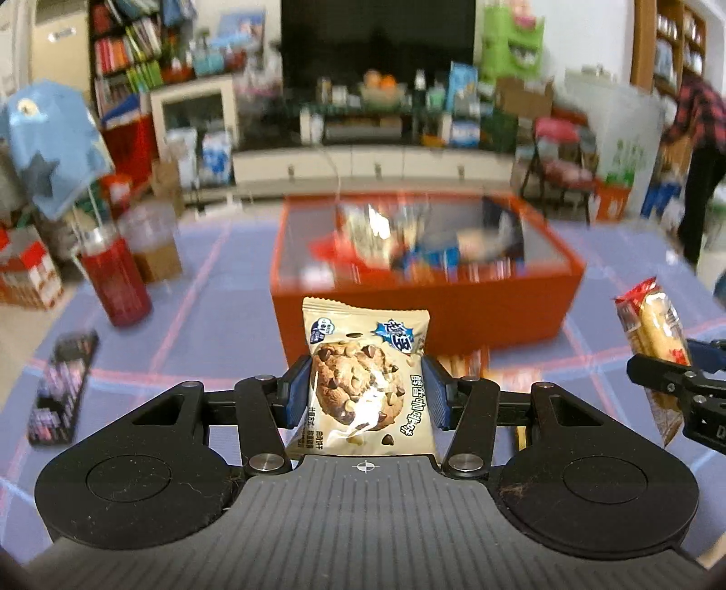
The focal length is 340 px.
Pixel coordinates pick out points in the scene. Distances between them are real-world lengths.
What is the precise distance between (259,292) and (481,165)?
1.44m

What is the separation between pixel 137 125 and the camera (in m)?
1.27

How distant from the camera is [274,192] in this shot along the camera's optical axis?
1.54 meters

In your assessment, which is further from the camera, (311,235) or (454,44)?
(454,44)

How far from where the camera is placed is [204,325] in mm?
352

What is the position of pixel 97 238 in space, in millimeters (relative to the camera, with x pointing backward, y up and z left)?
(-291, 51, 312)

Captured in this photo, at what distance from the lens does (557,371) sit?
305 millimetres

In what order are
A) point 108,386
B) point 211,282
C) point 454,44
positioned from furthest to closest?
point 454,44, point 211,282, point 108,386

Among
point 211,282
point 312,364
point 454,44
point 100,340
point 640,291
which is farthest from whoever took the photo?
point 454,44

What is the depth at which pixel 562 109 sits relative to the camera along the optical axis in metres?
1.45

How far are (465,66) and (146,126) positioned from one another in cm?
169.3

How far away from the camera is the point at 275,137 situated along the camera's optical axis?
1583mm

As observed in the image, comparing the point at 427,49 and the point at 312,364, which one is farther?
the point at 427,49

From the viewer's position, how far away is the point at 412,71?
150.2 centimetres

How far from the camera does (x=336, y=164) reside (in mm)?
1493

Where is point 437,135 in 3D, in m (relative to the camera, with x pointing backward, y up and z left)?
(-1.552, 0.742, -0.330)

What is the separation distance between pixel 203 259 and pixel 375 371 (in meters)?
0.42

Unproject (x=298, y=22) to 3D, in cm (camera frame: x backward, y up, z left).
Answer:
(-132.2, 133.5, 37.1)

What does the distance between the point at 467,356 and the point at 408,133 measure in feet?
4.91

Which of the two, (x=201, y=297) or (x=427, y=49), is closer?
(x=201, y=297)

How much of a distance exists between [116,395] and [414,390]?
0.32 metres

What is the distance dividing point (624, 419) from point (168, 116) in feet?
6.59

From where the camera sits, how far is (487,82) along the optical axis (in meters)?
1.64
